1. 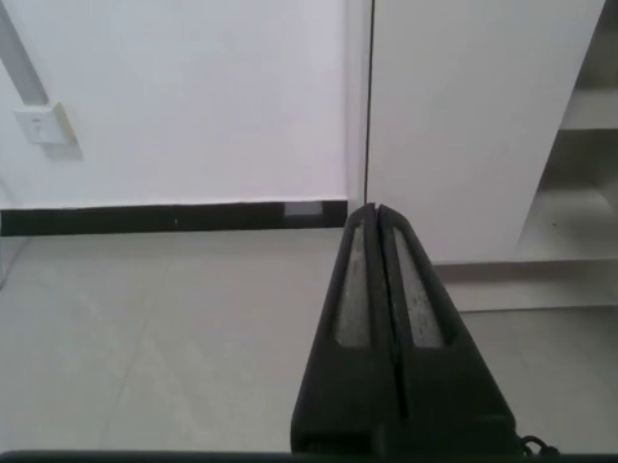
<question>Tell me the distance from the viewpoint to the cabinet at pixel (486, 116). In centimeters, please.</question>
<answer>55.0 cm</answer>
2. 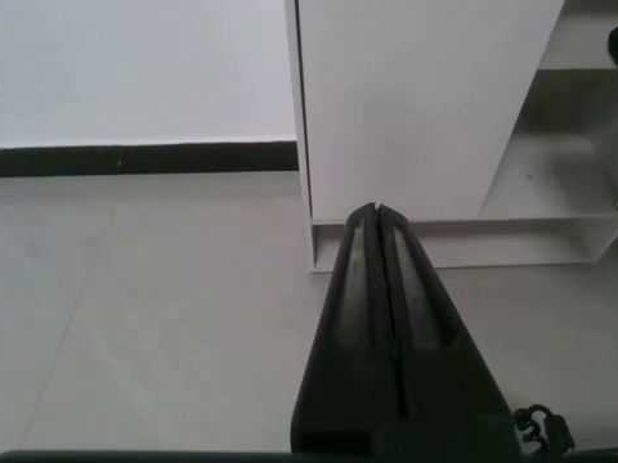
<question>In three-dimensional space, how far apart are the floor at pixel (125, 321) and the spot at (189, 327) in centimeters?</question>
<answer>11.2 cm</answer>
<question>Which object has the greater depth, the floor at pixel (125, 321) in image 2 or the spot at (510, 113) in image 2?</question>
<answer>the floor at pixel (125, 321) in image 2</answer>
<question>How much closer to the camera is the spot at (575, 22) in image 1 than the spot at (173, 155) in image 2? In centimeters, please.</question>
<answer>41.7 cm</answer>
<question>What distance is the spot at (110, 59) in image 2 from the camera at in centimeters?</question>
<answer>76.3 cm</answer>
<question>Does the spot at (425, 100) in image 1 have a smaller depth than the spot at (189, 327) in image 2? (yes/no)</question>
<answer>yes</answer>
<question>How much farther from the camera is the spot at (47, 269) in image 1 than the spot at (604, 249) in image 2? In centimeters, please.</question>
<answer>22.3 cm</answer>
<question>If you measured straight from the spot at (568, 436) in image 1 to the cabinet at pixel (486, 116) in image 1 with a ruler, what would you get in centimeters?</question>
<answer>53.8 cm</answer>
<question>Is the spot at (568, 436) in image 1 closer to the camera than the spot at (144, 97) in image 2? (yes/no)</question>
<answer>yes</answer>
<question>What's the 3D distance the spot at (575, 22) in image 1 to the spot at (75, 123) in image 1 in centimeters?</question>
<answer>88.3 cm</answer>
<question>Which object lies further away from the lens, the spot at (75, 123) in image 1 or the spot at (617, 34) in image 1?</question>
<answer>the spot at (75, 123) in image 1</answer>
